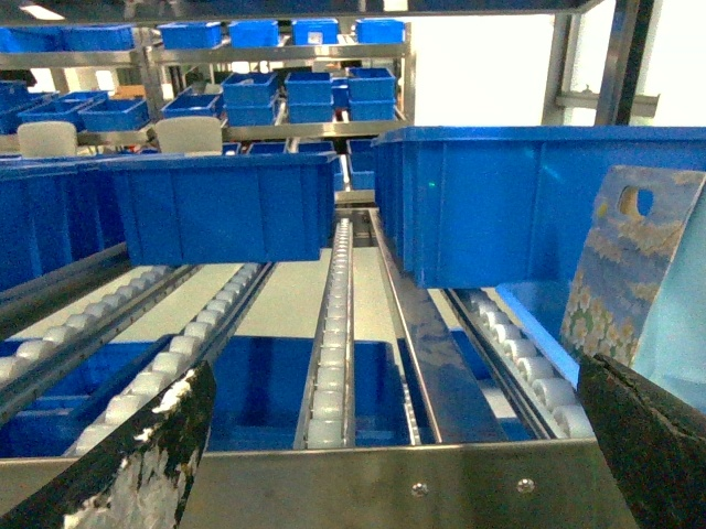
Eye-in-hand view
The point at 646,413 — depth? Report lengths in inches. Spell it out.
Three inches
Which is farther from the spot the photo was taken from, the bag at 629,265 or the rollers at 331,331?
The rollers
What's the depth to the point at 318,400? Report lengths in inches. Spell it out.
Thirteen inches
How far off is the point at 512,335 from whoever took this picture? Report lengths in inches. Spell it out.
Sixteen inches
